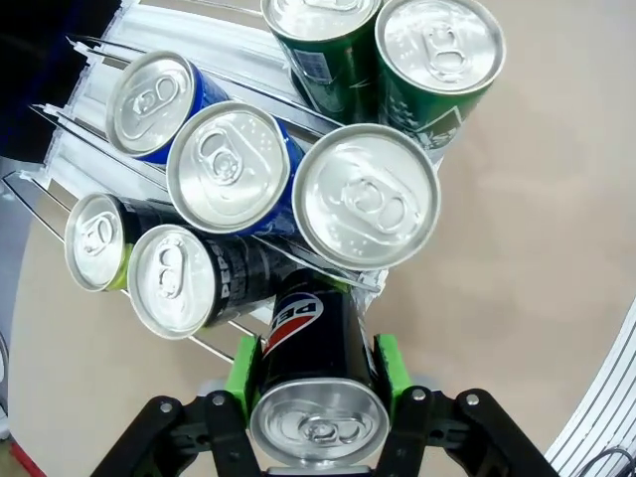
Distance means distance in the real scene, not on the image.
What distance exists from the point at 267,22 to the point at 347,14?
0.110 feet

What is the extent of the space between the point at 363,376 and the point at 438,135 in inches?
4.95

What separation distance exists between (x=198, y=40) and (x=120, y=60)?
9.5cm

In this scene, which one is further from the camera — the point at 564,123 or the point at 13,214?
the point at 13,214

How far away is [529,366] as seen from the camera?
245 mm

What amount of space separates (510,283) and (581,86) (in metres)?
0.186

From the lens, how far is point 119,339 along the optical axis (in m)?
0.302

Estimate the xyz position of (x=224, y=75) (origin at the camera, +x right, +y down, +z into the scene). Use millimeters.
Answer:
(-82, -142, 277)

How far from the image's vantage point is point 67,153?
30.8 centimetres

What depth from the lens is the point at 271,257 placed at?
202 mm

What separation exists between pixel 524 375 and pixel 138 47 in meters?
0.468

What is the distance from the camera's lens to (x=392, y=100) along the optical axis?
0.148 m

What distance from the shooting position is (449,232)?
25.4 centimetres

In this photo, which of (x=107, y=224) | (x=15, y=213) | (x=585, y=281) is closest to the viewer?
(x=107, y=224)

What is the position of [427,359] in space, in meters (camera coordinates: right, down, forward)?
(0.083, 0.091, 0.258)

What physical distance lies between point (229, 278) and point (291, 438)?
3.03 inches

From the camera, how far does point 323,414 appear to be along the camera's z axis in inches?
4.25

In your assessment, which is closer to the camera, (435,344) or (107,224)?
(107,224)

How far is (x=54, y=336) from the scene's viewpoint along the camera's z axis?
0.321m

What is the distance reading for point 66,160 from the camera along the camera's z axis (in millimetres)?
308

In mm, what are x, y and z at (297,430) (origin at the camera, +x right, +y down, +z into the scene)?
(-8, 65, 110)

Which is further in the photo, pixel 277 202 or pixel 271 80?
pixel 271 80

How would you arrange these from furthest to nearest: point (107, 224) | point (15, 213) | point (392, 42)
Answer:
1. point (15, 213)
2. point (107, 224)
3. point (392, 42)
